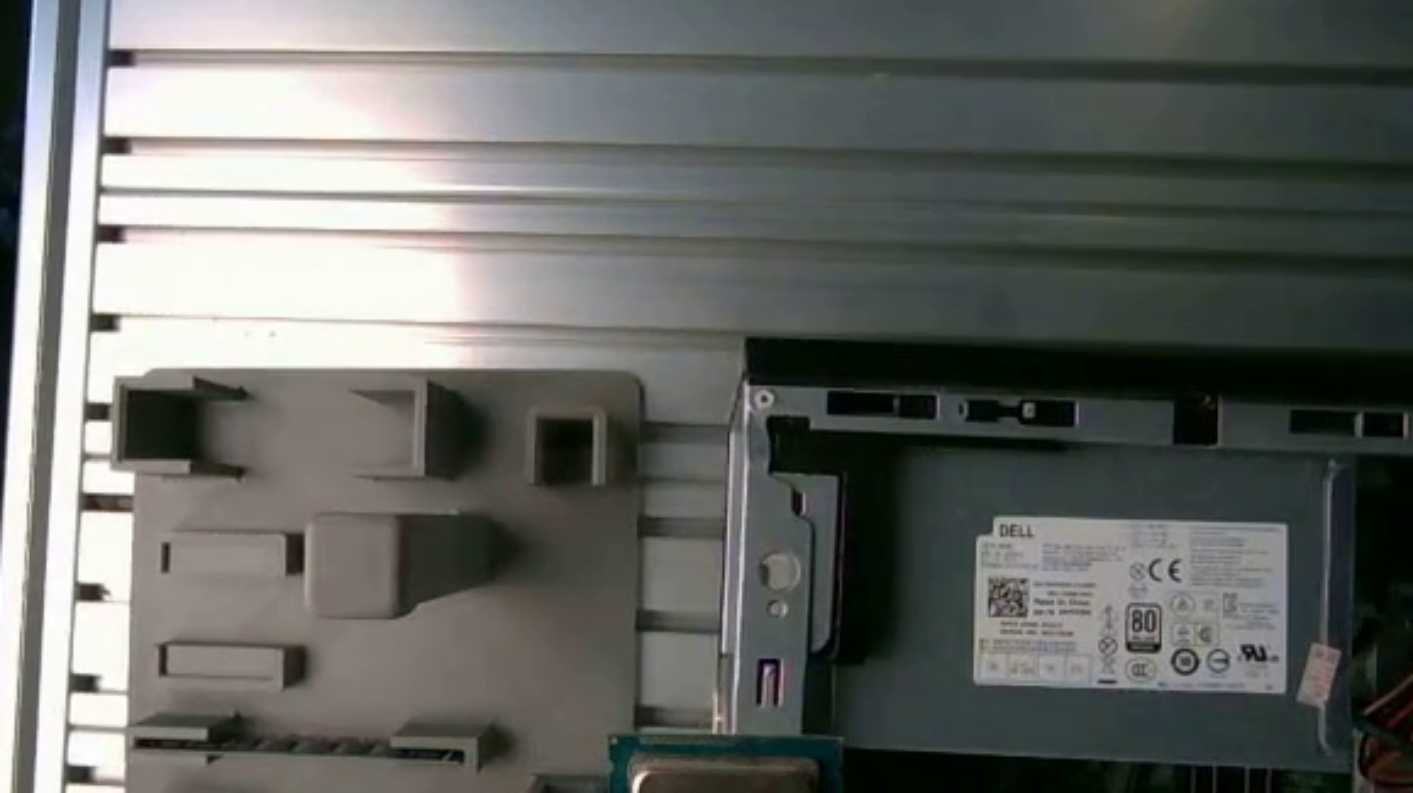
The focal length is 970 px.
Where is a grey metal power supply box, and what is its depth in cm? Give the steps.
Location: (1096, 613)
Endpoints: (900, 593), (1351, 615)
Size in the image = sqrt((1351 - 900)^2 + (615 - 593)^2) = 452 px
Real size: about 11.2 cm
Depth = focal length * real size / size in the image = 970 * 11.2 / 452 = 24.0 cm
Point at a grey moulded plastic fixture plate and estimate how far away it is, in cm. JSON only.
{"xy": [379, 613], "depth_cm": 26.7}
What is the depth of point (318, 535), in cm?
26.8
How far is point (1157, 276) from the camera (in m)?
0.400
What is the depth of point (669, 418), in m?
0.410
